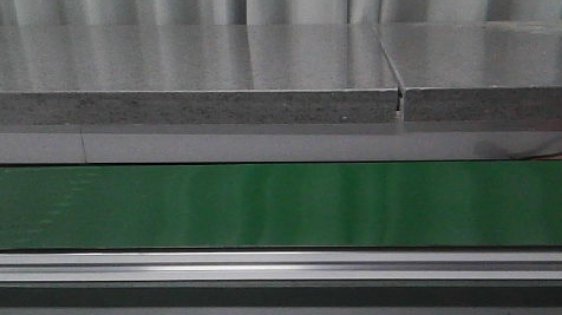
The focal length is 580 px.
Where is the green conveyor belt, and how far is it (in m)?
(522, 202), 0.414 m
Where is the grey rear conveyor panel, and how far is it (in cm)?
(161, 144), 68.9 cm
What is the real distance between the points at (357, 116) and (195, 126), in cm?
18.9
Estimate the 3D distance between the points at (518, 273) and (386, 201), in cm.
10.6
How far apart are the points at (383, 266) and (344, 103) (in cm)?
31.9
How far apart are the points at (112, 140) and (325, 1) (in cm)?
67.2
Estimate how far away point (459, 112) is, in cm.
64.2
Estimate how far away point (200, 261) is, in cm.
36.9
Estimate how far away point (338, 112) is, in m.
0.648
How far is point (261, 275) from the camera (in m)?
0.371
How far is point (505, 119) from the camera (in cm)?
66.1
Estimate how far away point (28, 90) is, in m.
0.657
